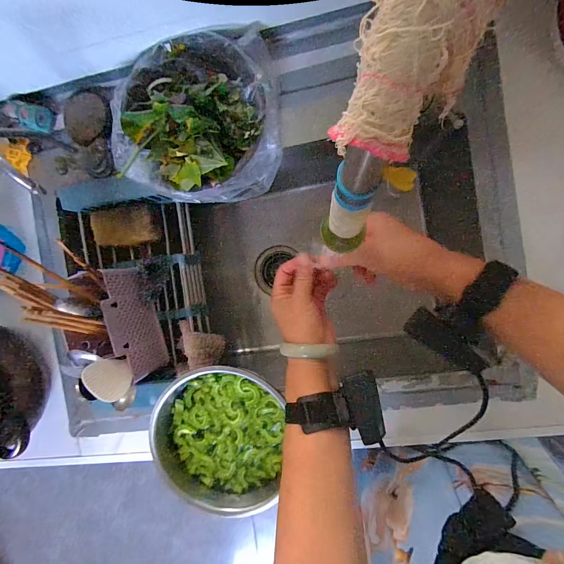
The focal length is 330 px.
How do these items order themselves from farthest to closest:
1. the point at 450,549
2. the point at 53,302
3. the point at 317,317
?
the point at 53,302
the point at 317,317
the point at 450,549

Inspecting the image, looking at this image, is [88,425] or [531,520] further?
[88,425]

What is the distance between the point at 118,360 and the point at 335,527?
370mm

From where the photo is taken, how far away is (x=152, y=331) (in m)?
0.580

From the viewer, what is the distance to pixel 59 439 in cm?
56.2

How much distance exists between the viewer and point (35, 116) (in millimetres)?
523

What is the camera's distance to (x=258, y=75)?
43.2 centimetres

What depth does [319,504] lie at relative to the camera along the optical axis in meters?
0.312

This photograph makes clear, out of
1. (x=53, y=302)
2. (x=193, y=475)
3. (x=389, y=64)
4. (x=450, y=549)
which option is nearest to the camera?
(x=389, y=64)

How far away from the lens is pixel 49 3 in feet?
1.374

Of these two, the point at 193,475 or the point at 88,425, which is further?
the point at 88,425

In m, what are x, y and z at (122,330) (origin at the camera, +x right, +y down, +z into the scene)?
(-0.246, 0.075, 0.516)

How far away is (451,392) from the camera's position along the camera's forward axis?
46.3 centimetres

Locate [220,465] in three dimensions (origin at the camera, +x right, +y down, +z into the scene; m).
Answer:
(-0.089, 0.265, 0.484)

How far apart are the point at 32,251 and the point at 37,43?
1.008ft

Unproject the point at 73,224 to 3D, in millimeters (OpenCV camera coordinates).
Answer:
(-350, -97, 562)

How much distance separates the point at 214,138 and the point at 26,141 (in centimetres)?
33.4

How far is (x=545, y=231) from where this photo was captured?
18.46 inches

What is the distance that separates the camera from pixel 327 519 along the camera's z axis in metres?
0.307

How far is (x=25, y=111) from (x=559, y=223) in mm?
804

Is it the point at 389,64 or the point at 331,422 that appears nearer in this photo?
the point at 389,64

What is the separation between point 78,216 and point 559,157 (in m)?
0.726

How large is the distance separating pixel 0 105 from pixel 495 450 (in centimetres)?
86.4
